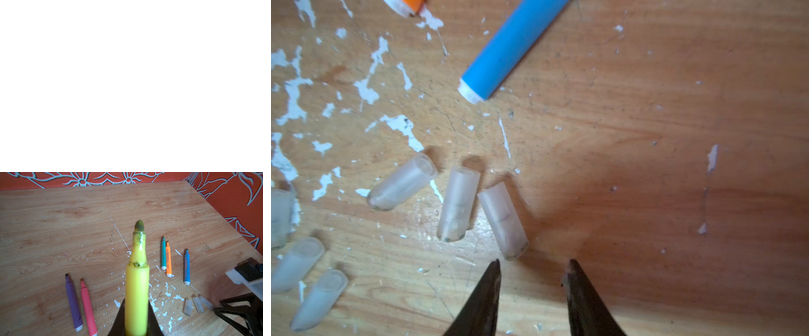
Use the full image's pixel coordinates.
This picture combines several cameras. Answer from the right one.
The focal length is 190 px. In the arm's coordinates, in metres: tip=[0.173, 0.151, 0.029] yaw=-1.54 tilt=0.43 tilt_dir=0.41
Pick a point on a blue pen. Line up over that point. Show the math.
Blue pen: pixel (509, 50)
Where the gripper would land: (535, 254)
Error right in the picture ≈ -0.009 m
Error up in the picture ≈ 0.099 m
Picture right, in the arm's axes = (cos(yaw), sin(yaw)) = (cos(-1.54), sin(-1.54)) = (0.031, -1.000)
Picture up, in the arm's axes = (-sin(yaw), cos(yaw)) = (1.000, 0.031)
Move = error right * picture right + error up * picture up = -0.009 * (0.031, -1.000) + 0.099 * (1.000, 0.031) = (0.099, 0.012) m
Target = tip + move = (0.173, 0.151) + (0.099, 0.012) = (0.272, 0.163) m
Length of the move = sqrt(0.099^2 + 0.012^2) = 0.100 m
Lined up before the move (within 0.02 m)? 0.100 >= 0.02, so no
